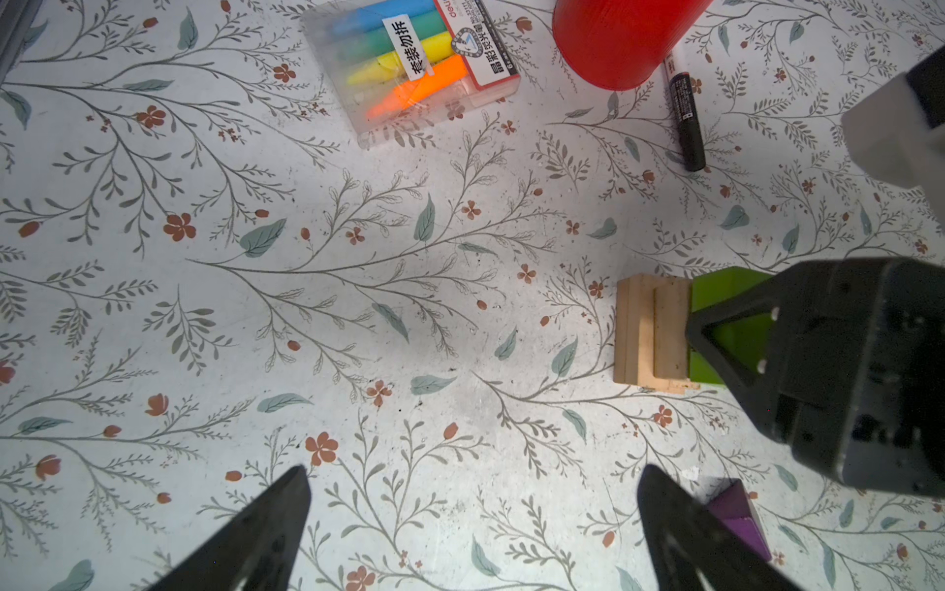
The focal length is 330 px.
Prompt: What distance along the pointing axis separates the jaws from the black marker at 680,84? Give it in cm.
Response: 28.1 cm

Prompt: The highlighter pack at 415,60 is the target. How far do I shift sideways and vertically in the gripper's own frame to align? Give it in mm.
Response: Left by 39 mm and up by 123 mm

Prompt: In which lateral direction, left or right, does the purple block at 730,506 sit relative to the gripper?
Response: Right

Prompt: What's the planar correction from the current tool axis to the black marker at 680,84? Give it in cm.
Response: Right by 19.0 cm and up by 11.2 cm

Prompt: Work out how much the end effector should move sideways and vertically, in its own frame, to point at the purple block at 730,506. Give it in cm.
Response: Right by 18.8 cm and down by 14.8 cm

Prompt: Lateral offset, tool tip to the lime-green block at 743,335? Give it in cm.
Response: Right by 14.3 cm

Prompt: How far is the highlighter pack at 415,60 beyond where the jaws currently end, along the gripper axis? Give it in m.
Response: 0.232 m

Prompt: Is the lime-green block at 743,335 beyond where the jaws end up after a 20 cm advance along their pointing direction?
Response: No

